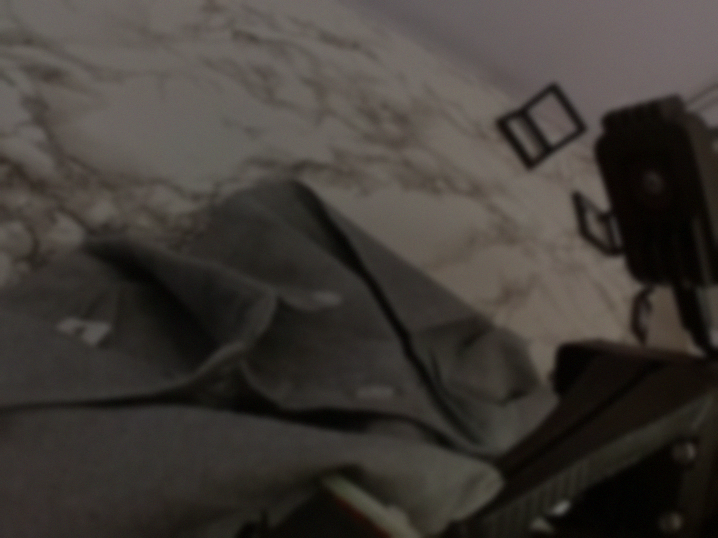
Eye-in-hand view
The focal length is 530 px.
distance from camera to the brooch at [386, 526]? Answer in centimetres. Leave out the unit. 10.0
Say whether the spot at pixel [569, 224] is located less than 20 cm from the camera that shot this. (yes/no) No
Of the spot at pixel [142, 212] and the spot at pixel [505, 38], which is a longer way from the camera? spot at pixel [505, 38]
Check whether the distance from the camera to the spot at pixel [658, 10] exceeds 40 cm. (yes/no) Yes
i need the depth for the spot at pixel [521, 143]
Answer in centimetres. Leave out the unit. 58.1
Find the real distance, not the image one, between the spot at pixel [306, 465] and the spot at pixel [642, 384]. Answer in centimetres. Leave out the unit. 9.2
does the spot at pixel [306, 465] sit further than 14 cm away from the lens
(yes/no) No
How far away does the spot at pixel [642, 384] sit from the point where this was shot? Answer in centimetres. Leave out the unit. 12.7
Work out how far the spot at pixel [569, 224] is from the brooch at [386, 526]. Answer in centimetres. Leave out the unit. 56.3
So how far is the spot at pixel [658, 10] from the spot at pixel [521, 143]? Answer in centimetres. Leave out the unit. 28.2
